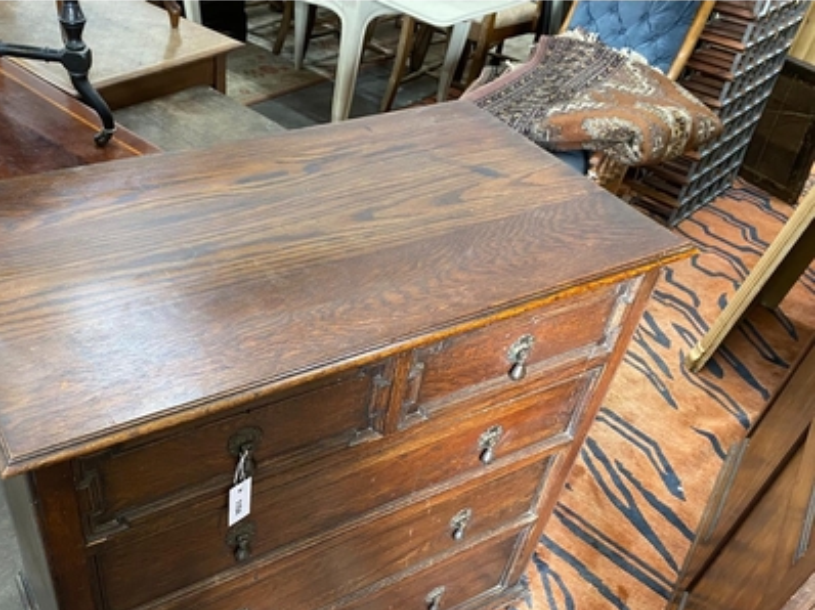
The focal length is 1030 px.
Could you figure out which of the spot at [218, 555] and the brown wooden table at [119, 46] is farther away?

brown wooden table at [119, 46]

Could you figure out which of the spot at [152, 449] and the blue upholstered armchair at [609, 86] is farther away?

blue upholstered armchair at [609, 86]

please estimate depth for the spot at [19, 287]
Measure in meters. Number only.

1.14

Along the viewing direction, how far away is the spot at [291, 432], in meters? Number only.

1.17

